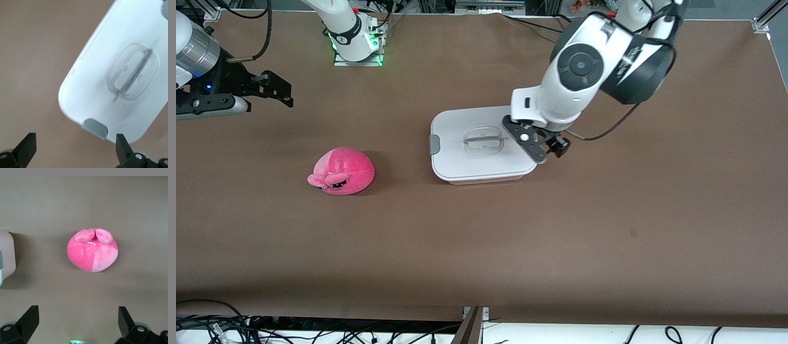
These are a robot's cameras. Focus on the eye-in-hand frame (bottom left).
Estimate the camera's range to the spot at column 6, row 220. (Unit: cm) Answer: The camera is 57.7 centimetres from the spot at column 6, row 220.
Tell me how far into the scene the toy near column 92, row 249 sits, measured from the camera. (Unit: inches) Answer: Around 17.3 inches.
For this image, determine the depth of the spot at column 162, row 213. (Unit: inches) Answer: Depth: 20.8 inches.
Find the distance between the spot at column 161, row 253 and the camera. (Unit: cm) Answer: It's 55.9 centimetres away.
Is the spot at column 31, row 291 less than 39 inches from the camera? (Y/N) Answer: Y.
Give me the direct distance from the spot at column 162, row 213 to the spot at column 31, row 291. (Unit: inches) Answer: I'd say 25.9 inches.
